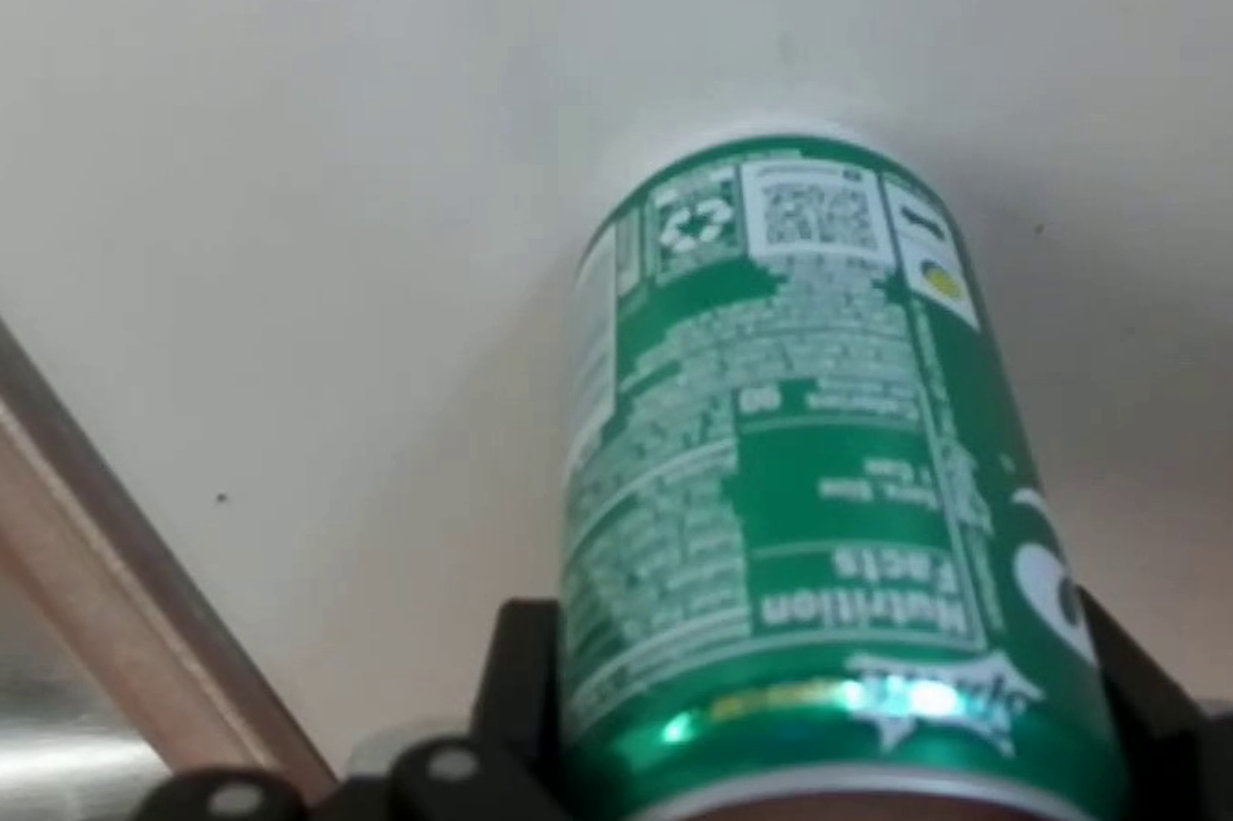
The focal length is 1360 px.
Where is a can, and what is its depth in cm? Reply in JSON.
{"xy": [836, 725], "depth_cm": 11.5}
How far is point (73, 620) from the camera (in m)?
0.261
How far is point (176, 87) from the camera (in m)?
0.181
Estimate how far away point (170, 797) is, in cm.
11.9
